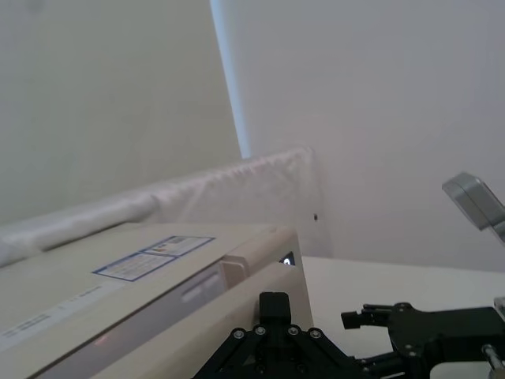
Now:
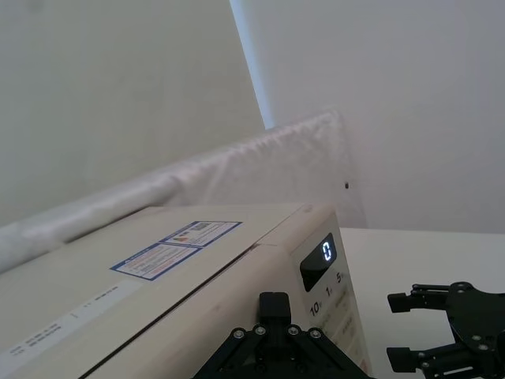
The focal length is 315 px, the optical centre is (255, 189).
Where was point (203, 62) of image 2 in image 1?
[189, 93]
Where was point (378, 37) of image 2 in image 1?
[348, 85]
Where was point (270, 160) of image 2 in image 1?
[244, 188]
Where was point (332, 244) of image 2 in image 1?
[292, 261]
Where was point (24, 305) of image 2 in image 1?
[8, 301]
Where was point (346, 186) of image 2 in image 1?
[315, 218]
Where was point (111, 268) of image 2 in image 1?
[93, 272]
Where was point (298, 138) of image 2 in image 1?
[272, 169]
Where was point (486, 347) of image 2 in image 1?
[414, 354]
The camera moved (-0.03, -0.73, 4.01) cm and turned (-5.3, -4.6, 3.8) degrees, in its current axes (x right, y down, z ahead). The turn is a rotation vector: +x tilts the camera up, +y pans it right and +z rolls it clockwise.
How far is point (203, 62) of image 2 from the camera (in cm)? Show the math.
In image 1: (189, 93)
Lens distortion: small
Without the rotation = (189, 93) rotated by (5.3, 4.6, -3.8) degrees = (206, 66)
Parallax in y = 66 - 62 = 4 px, too small to triangulate
Depth by eye ≈ 72.7 cm
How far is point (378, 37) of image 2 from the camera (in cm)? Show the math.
In image 1: (348, 85)
Lens distortion: small
Without the rotation = (348, 85) rotated by (5.3, 4.6, -3.8) degrees = (372, 41)
Parallax in x = 372 - 378 = -6 px, too small to triangulate
Depth by eye ≈ 69.5 cm
